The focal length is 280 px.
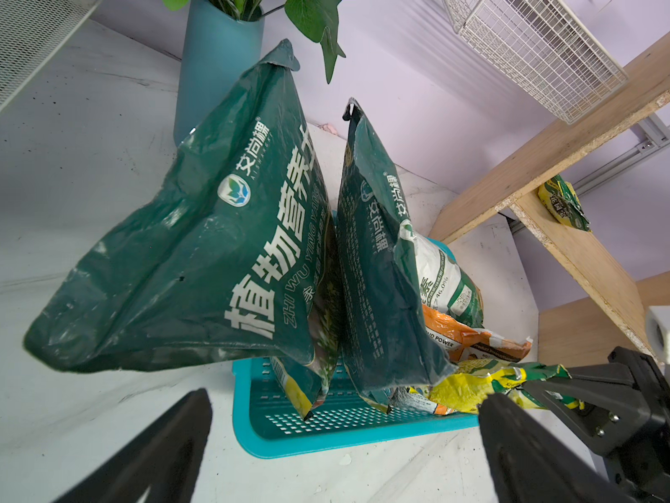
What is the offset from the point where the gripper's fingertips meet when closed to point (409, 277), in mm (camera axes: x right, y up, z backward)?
(33, 37, -50)

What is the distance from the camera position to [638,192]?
0.666m

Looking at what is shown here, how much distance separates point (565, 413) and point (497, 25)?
0.548 m

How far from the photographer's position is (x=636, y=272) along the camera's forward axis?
2.081ft

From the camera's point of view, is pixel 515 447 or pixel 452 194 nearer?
pixel 515 447

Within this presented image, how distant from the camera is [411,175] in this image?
727 millimetres

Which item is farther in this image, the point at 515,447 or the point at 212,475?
the point at 212,475

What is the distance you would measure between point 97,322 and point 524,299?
88.3 centimetres

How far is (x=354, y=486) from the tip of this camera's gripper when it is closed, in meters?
0.349

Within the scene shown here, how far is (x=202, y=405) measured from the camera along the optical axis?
0.308 feet

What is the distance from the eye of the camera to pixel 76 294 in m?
0.114

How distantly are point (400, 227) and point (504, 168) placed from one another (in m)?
0.513

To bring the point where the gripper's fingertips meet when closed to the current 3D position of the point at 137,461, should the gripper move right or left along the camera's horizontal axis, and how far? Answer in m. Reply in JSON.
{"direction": "left", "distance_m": 0.051}

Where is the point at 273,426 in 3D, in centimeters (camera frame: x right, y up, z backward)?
(-5.7, -15.5, -27.3)

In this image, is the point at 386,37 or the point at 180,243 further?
the point at 386,37

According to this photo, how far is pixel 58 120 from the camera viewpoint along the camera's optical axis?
38.5 centimetres

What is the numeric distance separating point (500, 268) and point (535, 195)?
30.4cm

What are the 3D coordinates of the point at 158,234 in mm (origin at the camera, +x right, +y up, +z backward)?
(-80, 7, -135)

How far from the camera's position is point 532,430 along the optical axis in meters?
0.071

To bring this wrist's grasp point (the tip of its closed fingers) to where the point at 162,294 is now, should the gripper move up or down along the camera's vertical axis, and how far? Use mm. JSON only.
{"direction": "up", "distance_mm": 32}

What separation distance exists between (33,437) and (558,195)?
709 mm

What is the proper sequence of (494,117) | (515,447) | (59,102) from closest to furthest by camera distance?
1. (515,447)
2. (59,102)
3. (494,117)

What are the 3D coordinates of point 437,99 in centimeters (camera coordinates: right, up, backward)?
(21.6, 29.6, -56.9)

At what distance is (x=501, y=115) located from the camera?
599mm

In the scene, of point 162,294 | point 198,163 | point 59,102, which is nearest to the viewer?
point 162,294

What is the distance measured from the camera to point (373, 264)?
0.173 m

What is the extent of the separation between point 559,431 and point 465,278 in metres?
0.481
